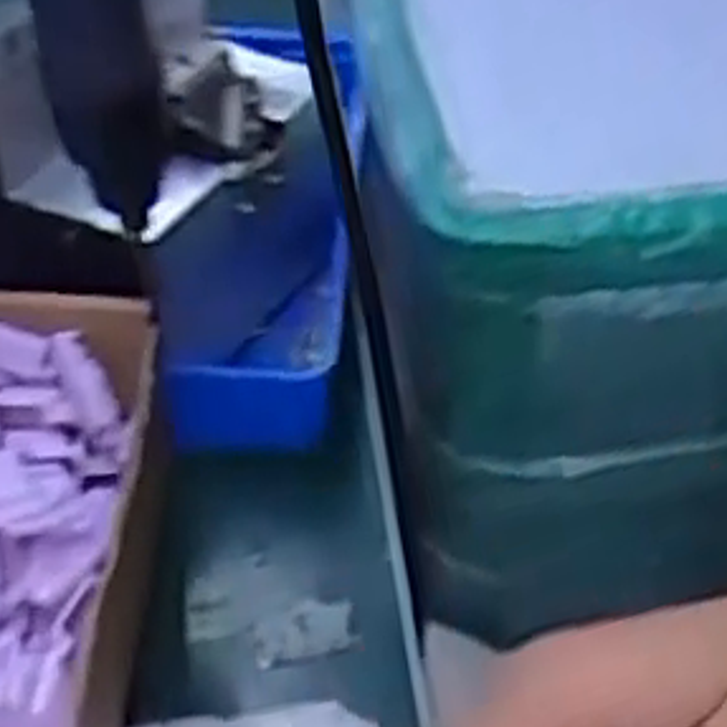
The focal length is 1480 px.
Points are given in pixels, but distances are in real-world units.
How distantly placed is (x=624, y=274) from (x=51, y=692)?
0.833 feet

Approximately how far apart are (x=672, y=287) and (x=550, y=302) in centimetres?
4.7

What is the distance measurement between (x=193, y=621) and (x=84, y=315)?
3.98 inches

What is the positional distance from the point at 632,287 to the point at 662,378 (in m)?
0.05

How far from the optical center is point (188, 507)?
0.50 m

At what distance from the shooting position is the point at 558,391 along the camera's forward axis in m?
0.59

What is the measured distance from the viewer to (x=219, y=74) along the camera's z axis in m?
0.51

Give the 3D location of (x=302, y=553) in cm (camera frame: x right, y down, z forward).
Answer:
(-1.9, 6.2, 48.9)

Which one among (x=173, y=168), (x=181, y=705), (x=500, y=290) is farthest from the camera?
(x=500, y=290)

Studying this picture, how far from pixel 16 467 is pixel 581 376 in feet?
0.74

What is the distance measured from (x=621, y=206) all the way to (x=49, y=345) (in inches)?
8.05

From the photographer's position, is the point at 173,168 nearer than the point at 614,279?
Yes

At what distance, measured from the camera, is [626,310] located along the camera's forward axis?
550 mm

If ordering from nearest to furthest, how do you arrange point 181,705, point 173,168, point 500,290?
point 181,705, point 173,168, point 500,290

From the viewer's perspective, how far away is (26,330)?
46.8cm

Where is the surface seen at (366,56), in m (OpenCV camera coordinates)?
(0.001, -0.130, 0.628)

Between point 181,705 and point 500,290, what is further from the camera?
point 500,290

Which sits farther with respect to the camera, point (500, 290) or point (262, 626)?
point (500, 290)

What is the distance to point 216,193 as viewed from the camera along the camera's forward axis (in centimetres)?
49.8

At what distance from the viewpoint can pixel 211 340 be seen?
535mm

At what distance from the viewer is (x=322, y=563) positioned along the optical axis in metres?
0.49

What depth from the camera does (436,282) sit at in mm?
552

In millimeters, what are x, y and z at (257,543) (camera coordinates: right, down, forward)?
(-34, 59, 493)
